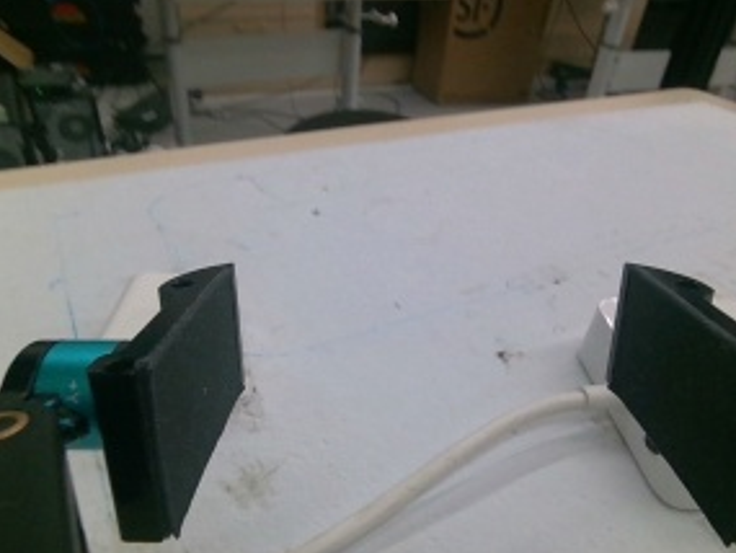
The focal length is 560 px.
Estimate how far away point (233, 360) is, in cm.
10.1
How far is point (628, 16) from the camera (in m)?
2.168
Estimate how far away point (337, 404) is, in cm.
22.9
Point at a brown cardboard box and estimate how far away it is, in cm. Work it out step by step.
Location: (481, 29)
Edge pixels: (419, 43), (541, 43)
Span in pixels = 541 − 419 = 122 px
Actual span ≈ 60.9 cm
Depth = focal length × actual span ÷ span in pixels = 560 × 60.9 ÷ 122 = 279.5 cm
